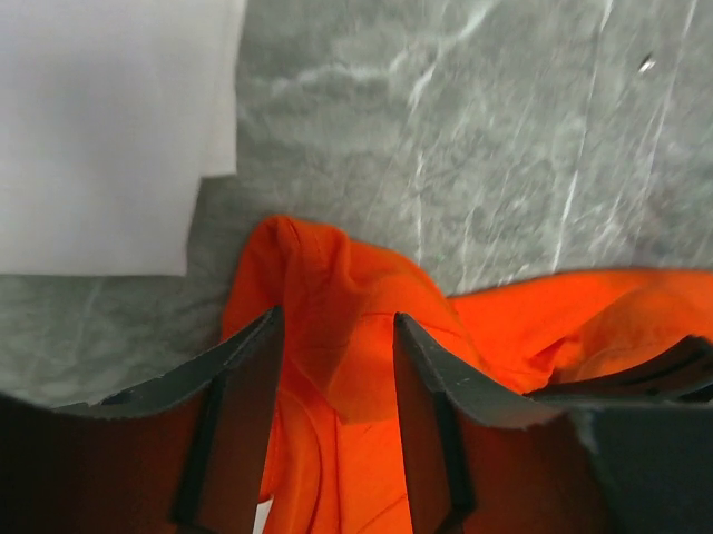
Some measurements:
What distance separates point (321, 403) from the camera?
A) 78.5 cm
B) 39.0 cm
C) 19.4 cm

C

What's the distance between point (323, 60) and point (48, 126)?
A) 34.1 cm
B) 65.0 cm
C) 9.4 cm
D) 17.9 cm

C

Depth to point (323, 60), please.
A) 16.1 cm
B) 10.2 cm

A

